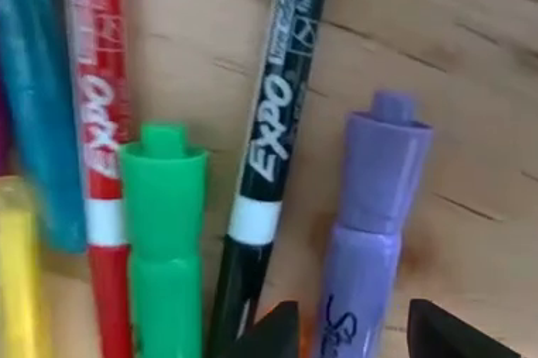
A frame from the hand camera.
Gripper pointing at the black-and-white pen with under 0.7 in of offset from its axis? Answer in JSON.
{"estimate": false}
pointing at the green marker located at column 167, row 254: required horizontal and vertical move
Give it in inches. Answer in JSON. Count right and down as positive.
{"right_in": -1.7, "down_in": -0.6}
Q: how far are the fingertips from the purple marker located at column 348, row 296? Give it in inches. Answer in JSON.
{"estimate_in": 0.3}
